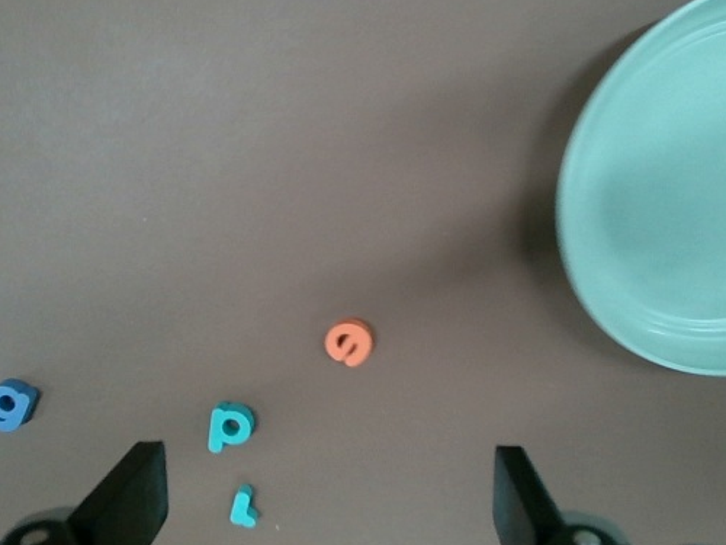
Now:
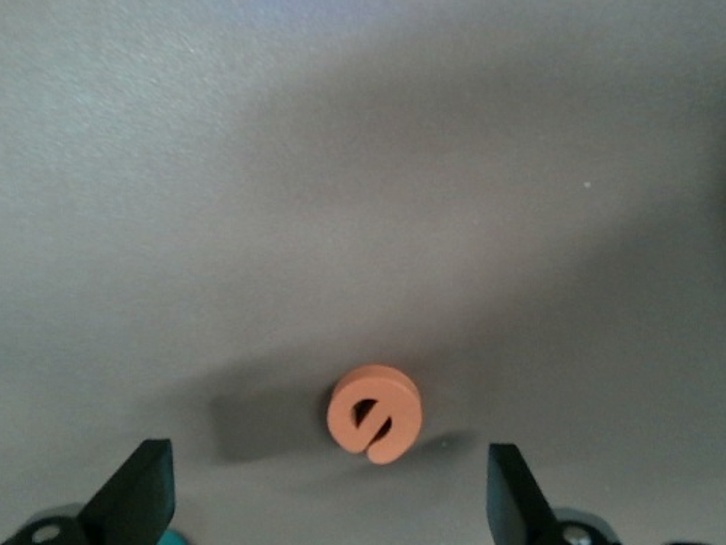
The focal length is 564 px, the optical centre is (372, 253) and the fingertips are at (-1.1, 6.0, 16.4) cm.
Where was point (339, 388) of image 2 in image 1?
[330, 329]
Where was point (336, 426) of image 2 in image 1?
[328, 347]
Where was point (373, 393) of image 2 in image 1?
[346, 331]
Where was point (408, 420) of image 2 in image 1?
[364, 344]
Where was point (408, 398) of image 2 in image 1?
[363, 334]
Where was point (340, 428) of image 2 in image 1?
[331, 348]
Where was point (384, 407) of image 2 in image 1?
[352, 338]
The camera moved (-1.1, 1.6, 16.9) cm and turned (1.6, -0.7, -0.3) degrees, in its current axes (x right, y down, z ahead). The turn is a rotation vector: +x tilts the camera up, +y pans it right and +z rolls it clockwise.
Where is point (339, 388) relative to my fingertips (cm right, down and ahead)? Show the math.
In image 1: (330, 329)
Lens distortion: small
With the camera's turn undone = (330, 329) rotated by (-1.6, 0.7, 0.3) degrees = (336, 345)
Parallax in y = 345 - 388 = -43 px
Pixels from centre = 345 - 253 = 92 px
Depth = (focal length * move down - pixels from centre * move ahead) / parallax = (564 * 1.6 - 92 * 16.9) / (-43) = (902.4 - 1554.8) / (-43) = -652.4 / (-43) = 15.2 cm
Right of the camera = (x - centre x) * depth / focal length = (339 - 372) * 15.2 / 564 = -0.9 cm
Down from the camera = (y - centre y) * depth / focal length = (388 - 253) * 15.2 / 564 = 3.6 cm
Offset = (right, down, depth) - fingertips = (-0.9, 3.6, 15.2) - (-1.1, 6.0, 16.4) = (0.2, -2.4, -1.2) cm
Between the fingers? no
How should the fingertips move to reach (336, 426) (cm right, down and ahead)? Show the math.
In image 1: (328, 347)
Lens distortion: small
With the camera's turn undone = (328, 347) rotated by (-1.6, 0.7, 0.3) degrees = (334, 363)
Parallax in y = 363 - 426 = -63 px
Pixels from centre = 363 - 253 = 110 px
Depth = (focal length * move down - pixels from centre * move ahead) / parallax = (564 * 1.6 - 110 * 16.9) / (-63) = (902.4 - 1859) / (-63) = -956.6 / (-63) = 15.2 cm
Right of the camera = (x - centre x) * depth / focal length = (336 - 372) * 15.2 / 564 = -1.0 cm
Down from the camera = (y - centre y) * depth / focal length = (426 - 253) * 15.2 / 564 = 4.7 cm
Offset = (right, down, depth) - fingertips = (-1.0, 4.7, 15.2) - (-1.1, 6.0, 16.4) = (0.1, -1.3, -1.2) cm
Between the fingers? maybe
